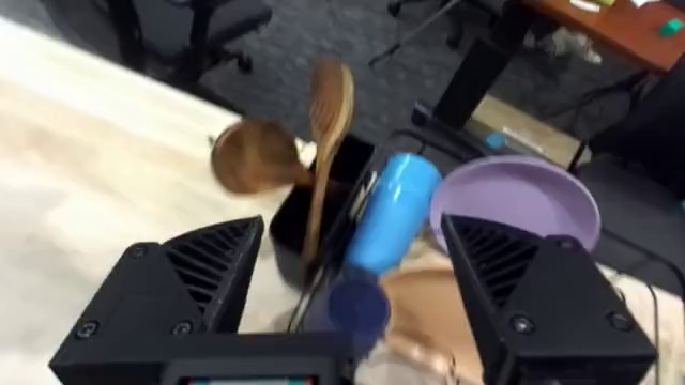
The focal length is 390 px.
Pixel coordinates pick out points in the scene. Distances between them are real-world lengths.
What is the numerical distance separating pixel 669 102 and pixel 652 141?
142mm

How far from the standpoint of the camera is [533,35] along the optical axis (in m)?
2.272

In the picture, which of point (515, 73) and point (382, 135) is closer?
point (382, 135)

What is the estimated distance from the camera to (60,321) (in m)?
0.389

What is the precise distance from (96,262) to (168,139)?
0.582ft

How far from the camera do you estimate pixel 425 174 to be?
1.509ft

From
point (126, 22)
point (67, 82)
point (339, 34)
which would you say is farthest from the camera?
point (339, 34)

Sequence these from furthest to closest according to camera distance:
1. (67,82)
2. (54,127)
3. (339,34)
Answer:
1. (339,34)
2. (67,82)
3. (54,127)

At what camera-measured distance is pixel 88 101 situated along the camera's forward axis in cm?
52.2

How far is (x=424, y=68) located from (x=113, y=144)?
70.88 inches

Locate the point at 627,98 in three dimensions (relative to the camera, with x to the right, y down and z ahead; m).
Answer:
(1.632, -0.513, 2.273)

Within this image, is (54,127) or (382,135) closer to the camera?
(54,127)

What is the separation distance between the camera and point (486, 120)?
175.0cm

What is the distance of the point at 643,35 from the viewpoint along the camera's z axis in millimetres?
1160

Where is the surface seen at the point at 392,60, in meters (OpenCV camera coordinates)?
(0.234, -0.660, 2.039)

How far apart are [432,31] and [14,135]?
2152 millimetres

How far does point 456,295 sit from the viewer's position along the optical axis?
14.66 inches

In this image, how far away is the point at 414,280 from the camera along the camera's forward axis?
0.364 metres

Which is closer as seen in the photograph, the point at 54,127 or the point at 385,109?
the point at 54,127

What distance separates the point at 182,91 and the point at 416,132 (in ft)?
3.370

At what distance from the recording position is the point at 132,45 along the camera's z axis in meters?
0.982

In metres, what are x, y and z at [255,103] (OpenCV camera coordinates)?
(-0.400, -0.365, 1.702)

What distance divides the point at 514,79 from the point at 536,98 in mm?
161
